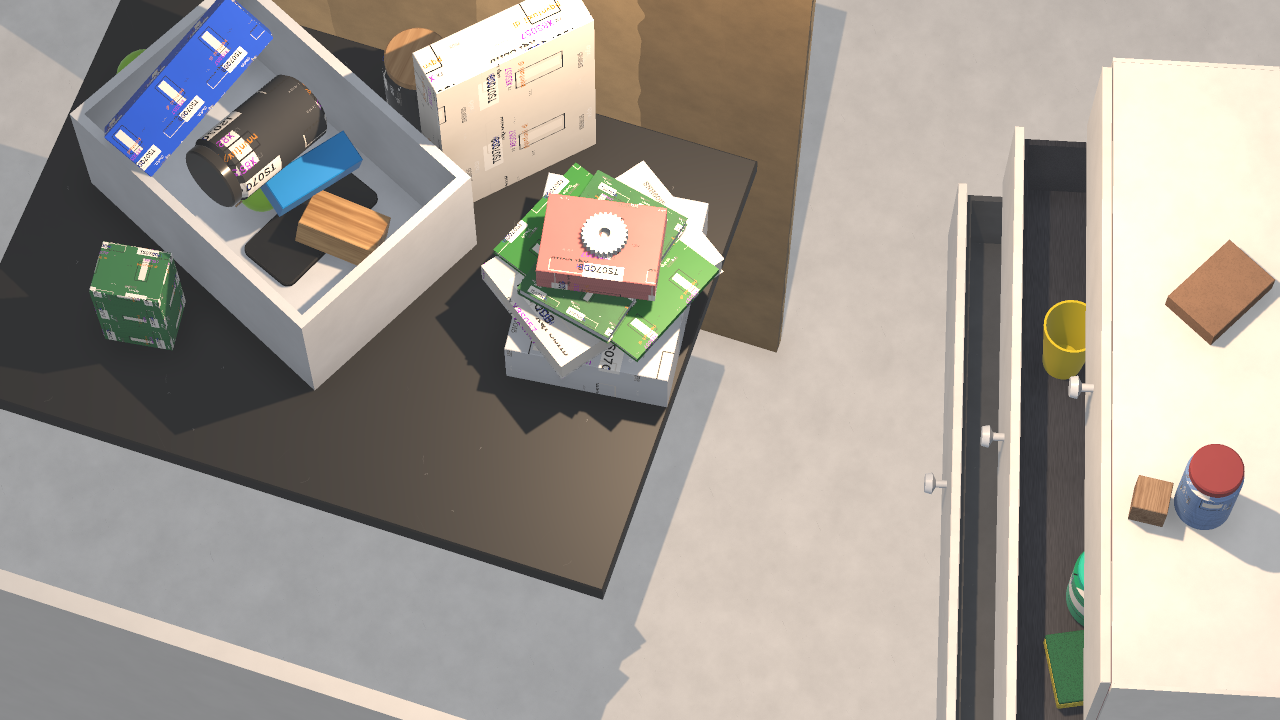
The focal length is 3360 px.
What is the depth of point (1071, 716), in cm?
408.5
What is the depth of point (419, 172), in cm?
383.7
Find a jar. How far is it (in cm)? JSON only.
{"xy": [256, 140], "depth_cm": 376.3}
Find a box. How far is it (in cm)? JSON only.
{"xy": [137, 295], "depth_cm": 373.2}
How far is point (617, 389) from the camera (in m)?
3.80
